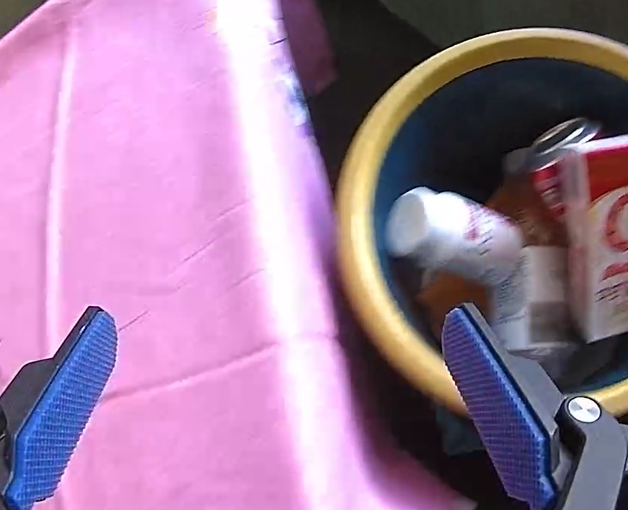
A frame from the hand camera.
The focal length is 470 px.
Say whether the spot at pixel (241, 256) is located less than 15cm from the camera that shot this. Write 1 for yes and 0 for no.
0
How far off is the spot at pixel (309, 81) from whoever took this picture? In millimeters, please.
Around 625mm
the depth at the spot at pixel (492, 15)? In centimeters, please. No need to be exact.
Around 69cm
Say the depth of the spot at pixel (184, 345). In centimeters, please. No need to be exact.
Around 20cm
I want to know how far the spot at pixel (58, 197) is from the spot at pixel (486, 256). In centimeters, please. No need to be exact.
Around 28cm
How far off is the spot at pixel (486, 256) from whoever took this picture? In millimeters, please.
Around 273mm
